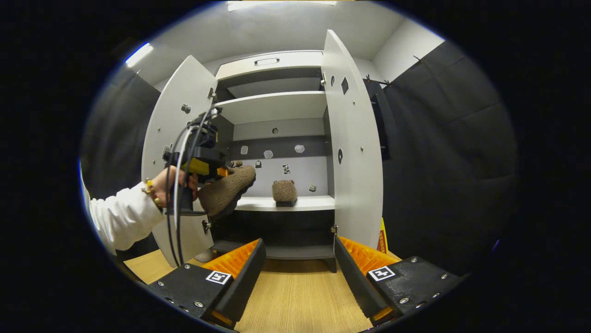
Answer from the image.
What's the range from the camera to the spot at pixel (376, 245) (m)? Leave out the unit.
0.171

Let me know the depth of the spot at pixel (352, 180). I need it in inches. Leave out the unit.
10.9

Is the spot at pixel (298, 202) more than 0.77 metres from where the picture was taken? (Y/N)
N

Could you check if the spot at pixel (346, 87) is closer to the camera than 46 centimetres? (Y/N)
Y

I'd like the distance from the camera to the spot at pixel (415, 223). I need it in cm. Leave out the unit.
63.3

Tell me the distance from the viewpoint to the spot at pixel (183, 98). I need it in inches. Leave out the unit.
12.0

